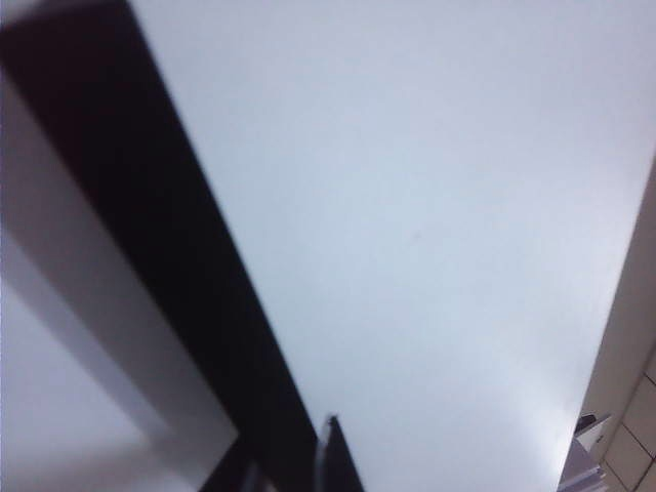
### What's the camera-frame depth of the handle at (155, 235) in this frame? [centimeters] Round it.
The camera is 11 cm from the handle at (155, 235).

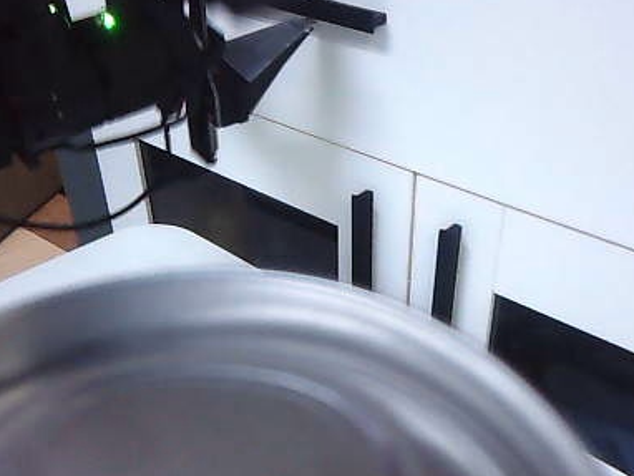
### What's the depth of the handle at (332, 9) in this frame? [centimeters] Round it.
The camera is 49 cm from the handle at (332, 9).

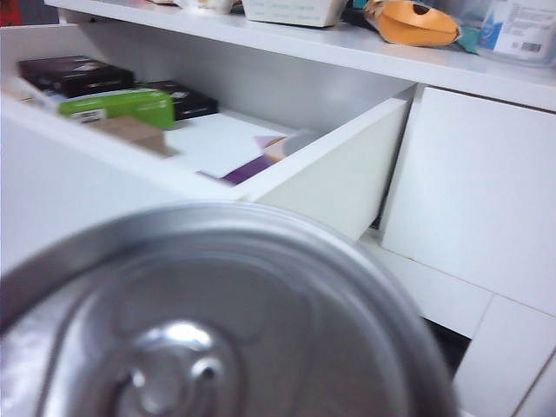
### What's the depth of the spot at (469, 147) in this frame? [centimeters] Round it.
The camera is 38 cm from the spot at (469, 147).

